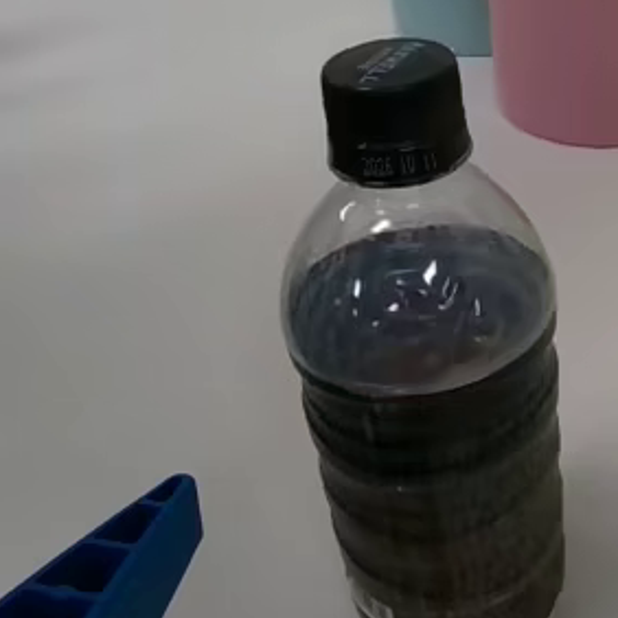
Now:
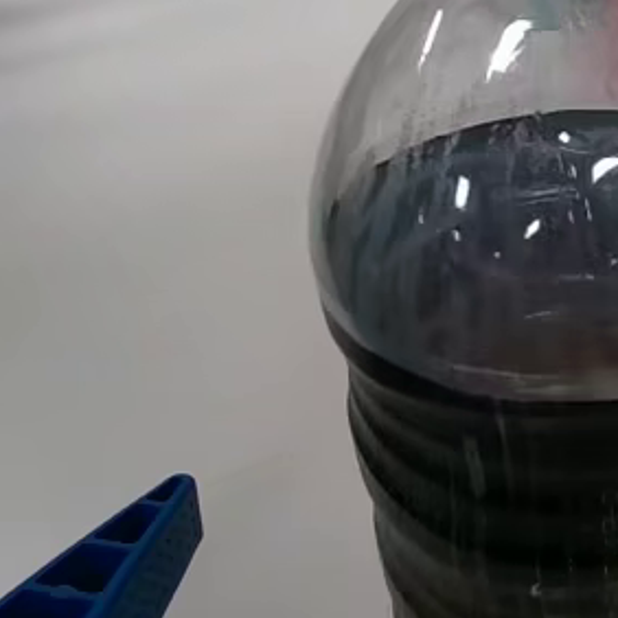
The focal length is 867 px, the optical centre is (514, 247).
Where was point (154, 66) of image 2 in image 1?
[109, 109]
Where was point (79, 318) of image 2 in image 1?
[82, 338]
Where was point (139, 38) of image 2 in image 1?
[91, 79]
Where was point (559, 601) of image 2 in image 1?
[413, 493]
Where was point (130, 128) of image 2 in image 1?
[97, 170]
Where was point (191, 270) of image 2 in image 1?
[166, 296]
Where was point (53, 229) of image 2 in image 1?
[46, 263]
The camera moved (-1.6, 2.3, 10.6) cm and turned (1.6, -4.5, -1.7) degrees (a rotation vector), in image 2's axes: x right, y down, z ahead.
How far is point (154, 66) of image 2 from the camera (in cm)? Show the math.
Match in image 1: (109, 109)
Lens distortion: small
Without the rotation = (109, 109) rotated by (-1.6, 4.5, 1.7) degrees = (194, 127)
Shift in y = 127 - 66 = 61 px
Pixels from centre = 127 - 247 = -120 px
Depth = (focal length * move down - pixels from centre * move ahead) / shift = (867 * 2.3 - (-120) * 10.6) / 61 = (1994.1 - (-1272)) / 61 = 3266.1 / 61 = 53.5 cm
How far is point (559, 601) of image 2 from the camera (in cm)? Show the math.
Match in image 1: (413, 493)
Lens distortion: small
Without the rotation = (413, 493) rotated by (-1.6, 4.5, 1.7) degrees = (473, 516)
Shift in x = 473 - 559 = -86 px
Pixels from centre = 473 - 514 = -41 px
Depth = (focal length * move right - pixels from centre * move ahead) / shift = (867 * (-1.6) - (-41) * 10.6) / (-86) = (-1387.2 - (-434.6)) / (-86) = -952.6 / (-86) = 11.1 cm
